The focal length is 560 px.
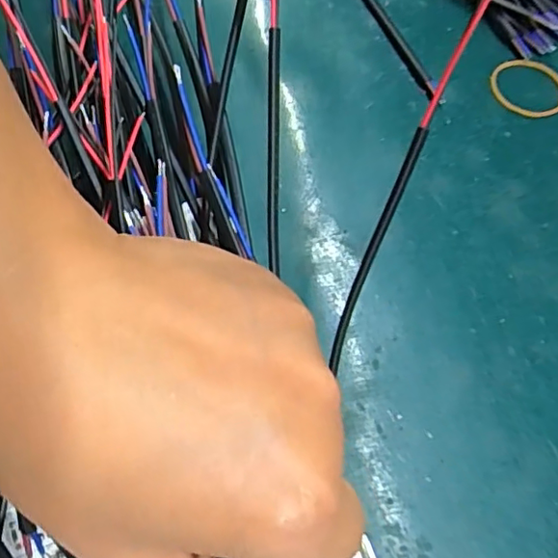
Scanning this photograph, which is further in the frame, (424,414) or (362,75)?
(362,75)

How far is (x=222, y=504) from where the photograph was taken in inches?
4.54

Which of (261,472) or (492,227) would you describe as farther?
(492,227)

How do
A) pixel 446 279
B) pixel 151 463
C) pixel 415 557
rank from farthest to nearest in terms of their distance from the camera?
pixel 446 279, pixel 415 557, pixel 151 463

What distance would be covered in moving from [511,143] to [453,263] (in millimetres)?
68

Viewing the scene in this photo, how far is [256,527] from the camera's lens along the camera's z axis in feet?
0.383

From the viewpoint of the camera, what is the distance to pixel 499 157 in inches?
10.33

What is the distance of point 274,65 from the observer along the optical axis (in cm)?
18.0

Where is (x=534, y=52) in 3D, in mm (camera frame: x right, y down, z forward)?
(120, -109, 279)

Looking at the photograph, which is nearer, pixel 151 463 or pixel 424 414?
pixel 151 463

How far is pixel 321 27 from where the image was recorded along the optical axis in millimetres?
269

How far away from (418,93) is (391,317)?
0.108 metres

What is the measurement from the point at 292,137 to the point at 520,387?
0.137 m

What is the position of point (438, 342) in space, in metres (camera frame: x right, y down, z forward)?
(0.062, 0.025, 0.234)

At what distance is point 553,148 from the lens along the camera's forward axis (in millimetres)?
267

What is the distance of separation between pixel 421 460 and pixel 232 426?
4.91 inches

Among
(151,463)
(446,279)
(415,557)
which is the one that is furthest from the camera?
(446,279)

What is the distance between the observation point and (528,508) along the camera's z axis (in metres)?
0.223

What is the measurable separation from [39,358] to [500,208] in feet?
0.686

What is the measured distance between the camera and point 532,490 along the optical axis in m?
0.225

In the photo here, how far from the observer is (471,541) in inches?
8.52

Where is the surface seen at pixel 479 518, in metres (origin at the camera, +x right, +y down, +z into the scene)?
(0.071, 0.086, 0.219)

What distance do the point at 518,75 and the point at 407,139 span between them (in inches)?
2.65
